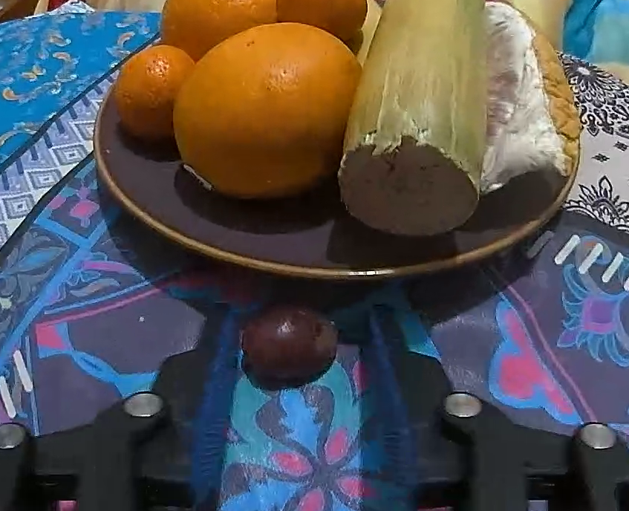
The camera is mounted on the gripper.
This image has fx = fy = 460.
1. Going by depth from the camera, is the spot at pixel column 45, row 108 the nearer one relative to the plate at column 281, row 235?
no
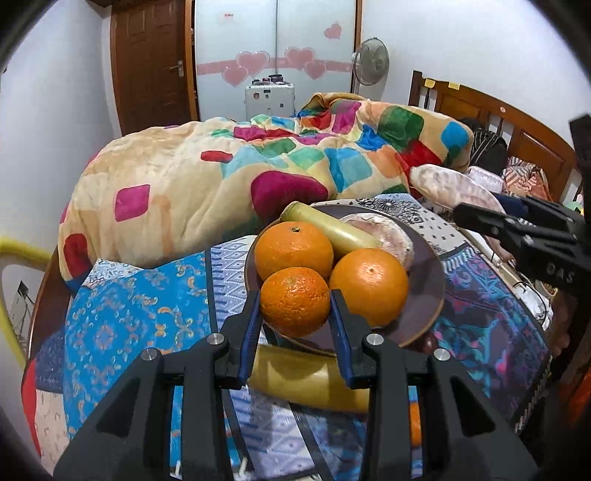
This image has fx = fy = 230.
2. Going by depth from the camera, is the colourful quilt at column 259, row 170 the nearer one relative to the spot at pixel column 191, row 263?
no
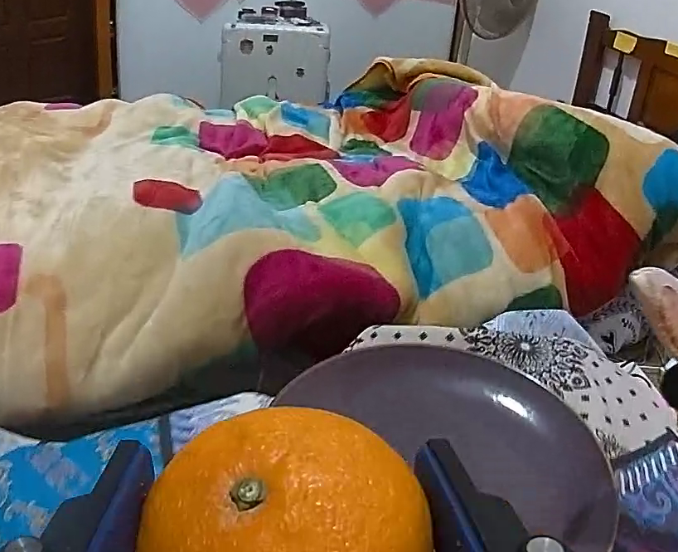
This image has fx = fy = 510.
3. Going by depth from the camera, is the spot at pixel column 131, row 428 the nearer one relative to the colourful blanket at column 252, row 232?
yes
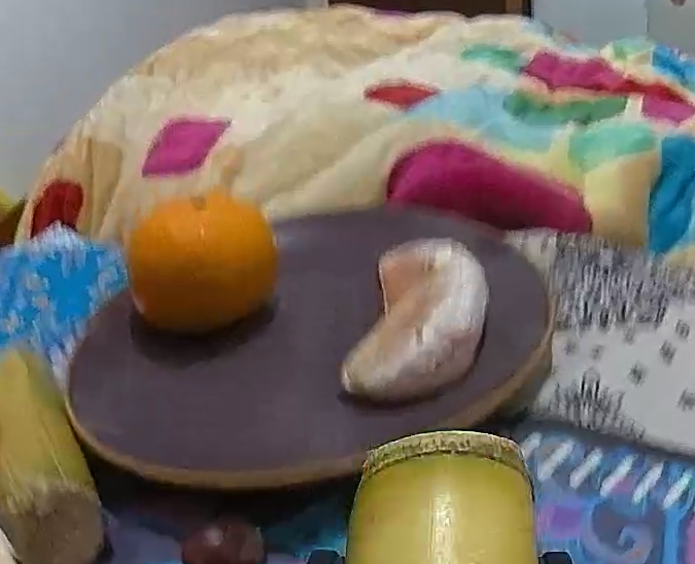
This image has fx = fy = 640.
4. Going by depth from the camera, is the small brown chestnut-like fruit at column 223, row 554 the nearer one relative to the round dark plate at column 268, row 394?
yes
